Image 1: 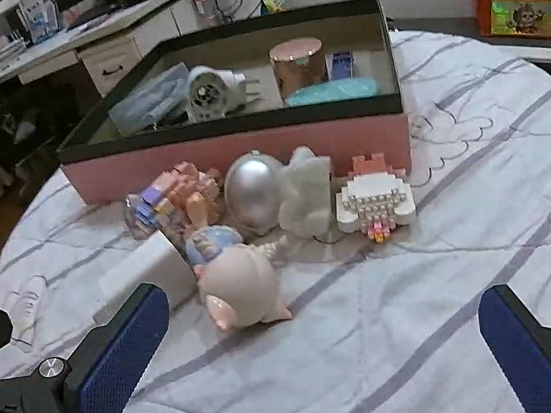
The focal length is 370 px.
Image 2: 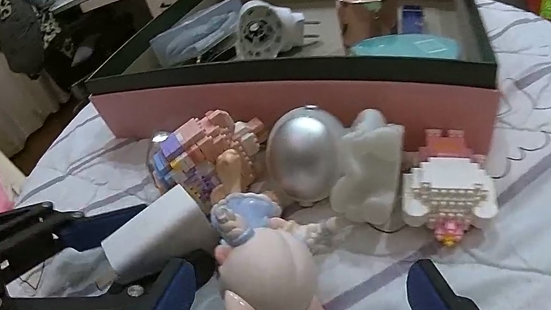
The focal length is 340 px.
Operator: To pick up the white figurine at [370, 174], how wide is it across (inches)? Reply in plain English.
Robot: About 1.0 in across.
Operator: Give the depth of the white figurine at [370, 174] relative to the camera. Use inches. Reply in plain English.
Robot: It's roughly 5.5 in from the lens.
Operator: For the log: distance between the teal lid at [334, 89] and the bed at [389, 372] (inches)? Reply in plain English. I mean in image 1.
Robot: The distance is about 7.7 in.
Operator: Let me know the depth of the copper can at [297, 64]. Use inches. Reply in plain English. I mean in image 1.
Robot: Maybe 11.5 in.
